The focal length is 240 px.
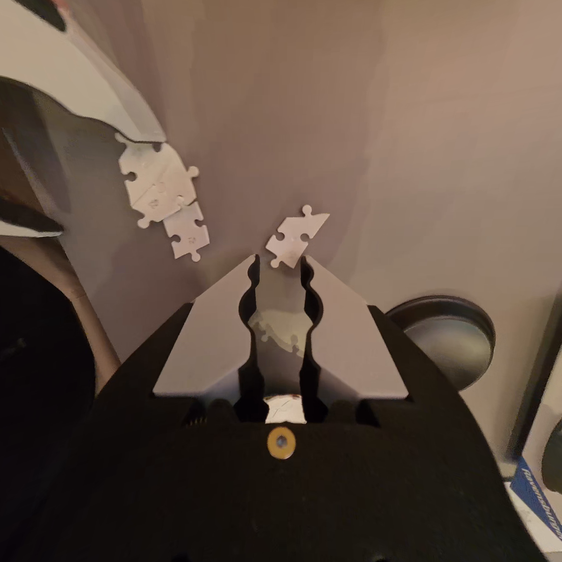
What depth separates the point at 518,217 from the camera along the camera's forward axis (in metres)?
0.138

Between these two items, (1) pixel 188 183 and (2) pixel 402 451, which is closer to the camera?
(2) pixel 402 451

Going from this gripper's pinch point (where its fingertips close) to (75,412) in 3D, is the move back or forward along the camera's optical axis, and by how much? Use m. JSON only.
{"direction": "forward", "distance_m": 0.054}

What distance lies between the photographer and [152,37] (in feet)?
0.381

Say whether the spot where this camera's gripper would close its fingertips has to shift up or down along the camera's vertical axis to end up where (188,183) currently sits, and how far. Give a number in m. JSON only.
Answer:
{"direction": "up", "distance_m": 0.044}

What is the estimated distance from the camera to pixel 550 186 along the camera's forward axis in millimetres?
131

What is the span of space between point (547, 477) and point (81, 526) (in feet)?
0.962

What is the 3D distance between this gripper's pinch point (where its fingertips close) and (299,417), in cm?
13.5

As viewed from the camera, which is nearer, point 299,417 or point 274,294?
point 274,294

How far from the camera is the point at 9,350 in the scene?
0.167 m

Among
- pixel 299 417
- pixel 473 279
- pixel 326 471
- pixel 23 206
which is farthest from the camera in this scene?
pixel 299 417

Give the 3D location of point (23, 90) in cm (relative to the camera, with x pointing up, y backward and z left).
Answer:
(10.3, -12.8, 14.0)

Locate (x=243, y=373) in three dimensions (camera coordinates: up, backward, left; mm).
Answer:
(-28, -70, 11)

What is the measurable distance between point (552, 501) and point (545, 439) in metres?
0.051

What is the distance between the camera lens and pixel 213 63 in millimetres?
119

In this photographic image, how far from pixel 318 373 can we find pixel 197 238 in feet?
0.397

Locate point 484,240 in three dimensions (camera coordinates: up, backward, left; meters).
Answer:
(0.025, -0.144, -0.125)

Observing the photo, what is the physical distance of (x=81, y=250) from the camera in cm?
16.4

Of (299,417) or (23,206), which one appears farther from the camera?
(299,417)

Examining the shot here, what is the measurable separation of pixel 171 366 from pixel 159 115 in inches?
5.32

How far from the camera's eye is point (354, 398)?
0.207ft

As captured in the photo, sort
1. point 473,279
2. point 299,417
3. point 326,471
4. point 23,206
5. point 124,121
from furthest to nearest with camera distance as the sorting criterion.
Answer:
point 299,417, point 473,279, point 23,206, point 124,121, point 326,471

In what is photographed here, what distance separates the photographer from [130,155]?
0.138 m

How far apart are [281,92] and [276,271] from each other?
0.326 ft

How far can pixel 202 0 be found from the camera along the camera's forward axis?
11.0 centimetres

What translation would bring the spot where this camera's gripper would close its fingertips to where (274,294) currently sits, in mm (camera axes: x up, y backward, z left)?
(-24, -16, 5)

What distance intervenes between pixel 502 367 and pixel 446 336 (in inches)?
2.67
